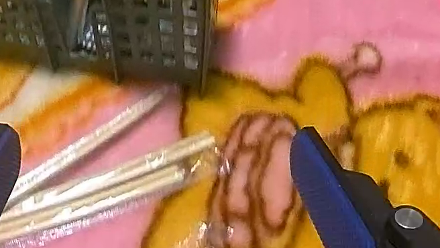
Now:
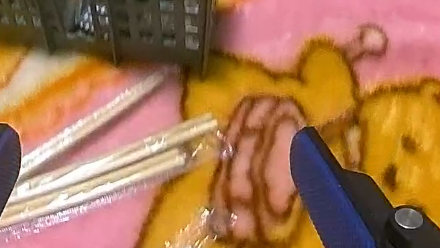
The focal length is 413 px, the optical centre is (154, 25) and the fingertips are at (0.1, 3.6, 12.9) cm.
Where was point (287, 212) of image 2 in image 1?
[282, 225]
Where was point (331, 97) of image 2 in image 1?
[326, 114]
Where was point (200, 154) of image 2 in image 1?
[198, 171]
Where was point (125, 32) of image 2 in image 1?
[126, 52]
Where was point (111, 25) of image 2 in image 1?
[112, 45]
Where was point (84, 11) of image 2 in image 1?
[87, 30]
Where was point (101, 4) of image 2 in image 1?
[103, 24]
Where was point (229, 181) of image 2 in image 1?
[227, 196]
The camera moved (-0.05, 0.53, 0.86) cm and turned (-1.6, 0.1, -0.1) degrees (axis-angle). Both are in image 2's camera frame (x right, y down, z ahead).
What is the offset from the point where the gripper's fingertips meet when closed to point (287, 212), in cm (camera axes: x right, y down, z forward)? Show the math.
Same point in image 1: (282, 225)
Lens distortion: too large to triangulate
Depth ≈ 18.7 cm
Right of the camera ≈ 6.7 cm
Down from the camera ≈ 9.4 cm
Offset = (right, down, depth) - fingertips = (6.7, 9.4, 18.7) - (0.1, 3.6, 12.9) = (6.6, 5.8, 5.8) cm
Between the fingers? no
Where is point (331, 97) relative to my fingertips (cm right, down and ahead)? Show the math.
Same point in image 1: (326, 114)
Lens distortion: too large to triangulate
Depth ≈ 23.7 cm
Right of the camera ≈ 11.0 cm
Down from the camera ≈ 4.4 cm
Offset = (right, down, depth) - fingertips = (11.0, 4.4, 23.7) - (0.1, 3.6, 12.9) = (10.9, 0.8, 10.8) cm
Between the fingers? no
